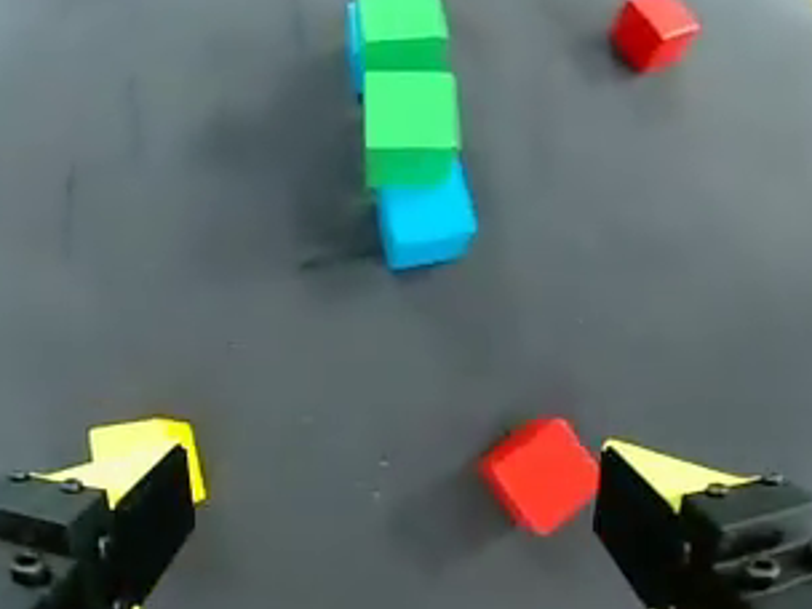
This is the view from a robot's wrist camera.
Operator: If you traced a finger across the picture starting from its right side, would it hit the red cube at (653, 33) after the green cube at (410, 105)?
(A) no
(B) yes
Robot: A
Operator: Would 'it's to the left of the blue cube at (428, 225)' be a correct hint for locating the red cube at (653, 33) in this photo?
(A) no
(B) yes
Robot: A
